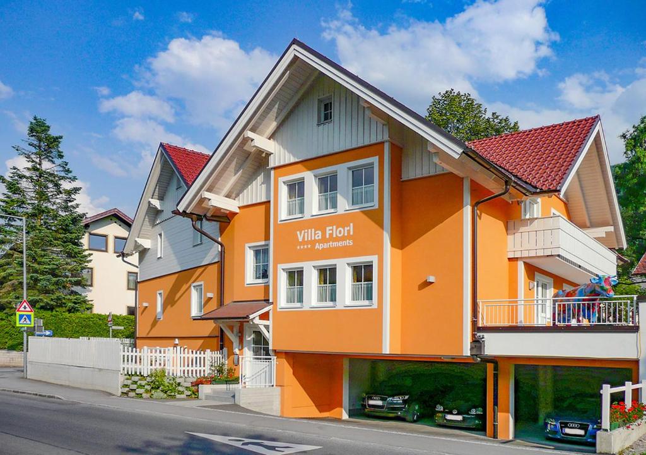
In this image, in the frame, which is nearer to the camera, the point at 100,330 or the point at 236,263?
the point at 236,263

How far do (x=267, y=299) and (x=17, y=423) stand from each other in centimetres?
885

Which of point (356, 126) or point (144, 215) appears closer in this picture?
point (356, 126)

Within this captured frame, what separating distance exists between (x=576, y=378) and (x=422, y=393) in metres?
4.74

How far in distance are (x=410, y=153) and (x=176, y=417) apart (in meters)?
9.27

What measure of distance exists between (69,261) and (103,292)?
7253 millimetres

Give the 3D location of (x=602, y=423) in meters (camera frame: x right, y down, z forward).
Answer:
(5.09, 3.57, 12.61)

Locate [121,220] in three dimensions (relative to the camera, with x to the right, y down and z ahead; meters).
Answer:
(-15.94, -0.57, 54.72)

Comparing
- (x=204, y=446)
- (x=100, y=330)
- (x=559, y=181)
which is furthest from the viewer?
(x=100, y=330)

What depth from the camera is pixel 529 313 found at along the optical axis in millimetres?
19203

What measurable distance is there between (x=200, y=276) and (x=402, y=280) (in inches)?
396

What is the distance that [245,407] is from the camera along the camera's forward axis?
19.6 m

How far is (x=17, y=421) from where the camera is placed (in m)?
15.3

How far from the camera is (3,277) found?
4534 cm

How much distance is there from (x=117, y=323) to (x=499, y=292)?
32.5 metres

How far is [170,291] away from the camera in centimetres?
2873

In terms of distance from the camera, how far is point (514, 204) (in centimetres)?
2000

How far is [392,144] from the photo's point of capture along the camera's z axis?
19.0 meters

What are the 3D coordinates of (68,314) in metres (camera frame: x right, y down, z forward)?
(-16.05, 5.47, 43.62)

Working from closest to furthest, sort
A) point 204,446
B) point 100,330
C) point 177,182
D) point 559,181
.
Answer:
point 204,446 < point 559,181 < point 177,182 < point 100,330

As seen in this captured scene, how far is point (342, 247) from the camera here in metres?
19.7

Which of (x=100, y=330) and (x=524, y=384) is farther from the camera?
(x=100, y=330)

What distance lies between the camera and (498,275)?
19.0 meters
